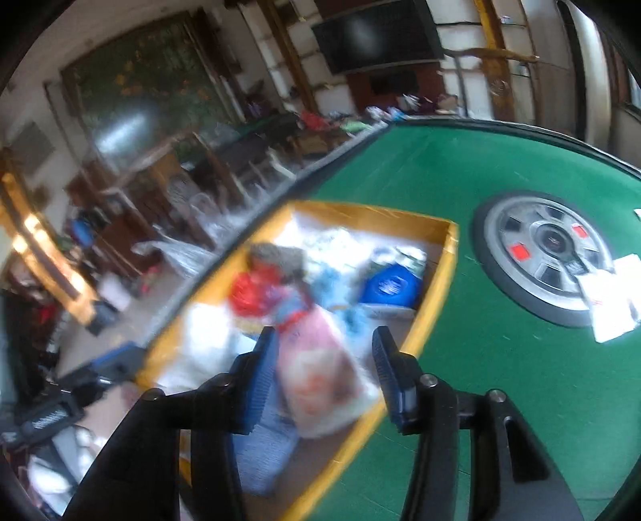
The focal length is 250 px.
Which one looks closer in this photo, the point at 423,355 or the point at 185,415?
the point at 185,415

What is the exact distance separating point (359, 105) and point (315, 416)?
282.2 centimetres

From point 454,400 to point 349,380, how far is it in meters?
0.071

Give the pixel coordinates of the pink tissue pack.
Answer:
(321, 369)

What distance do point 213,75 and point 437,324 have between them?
3.598 metres

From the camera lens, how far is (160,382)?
217mm

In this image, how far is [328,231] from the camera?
27.8 cm

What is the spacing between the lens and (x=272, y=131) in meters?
1.625

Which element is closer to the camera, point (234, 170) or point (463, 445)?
point (463, 445)

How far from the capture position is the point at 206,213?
0.727m

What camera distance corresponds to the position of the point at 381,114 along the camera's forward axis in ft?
6.588

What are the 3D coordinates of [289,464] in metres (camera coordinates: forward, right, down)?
(0.143, -0.025, 0.145)

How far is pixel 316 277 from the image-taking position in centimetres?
21.2

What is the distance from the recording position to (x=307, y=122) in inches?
94.75

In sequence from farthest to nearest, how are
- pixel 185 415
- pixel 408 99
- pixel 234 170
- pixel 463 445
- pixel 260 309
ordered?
pixel 408 99 > pixel 234 170 > pixel 260 309 > pixel 463 445 > pixel 185 415

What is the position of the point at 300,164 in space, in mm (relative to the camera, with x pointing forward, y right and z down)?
(2476, -229, -1144)

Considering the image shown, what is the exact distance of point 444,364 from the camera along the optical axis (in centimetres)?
16.4

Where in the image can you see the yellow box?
[437, 305]

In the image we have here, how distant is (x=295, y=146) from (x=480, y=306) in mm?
2664
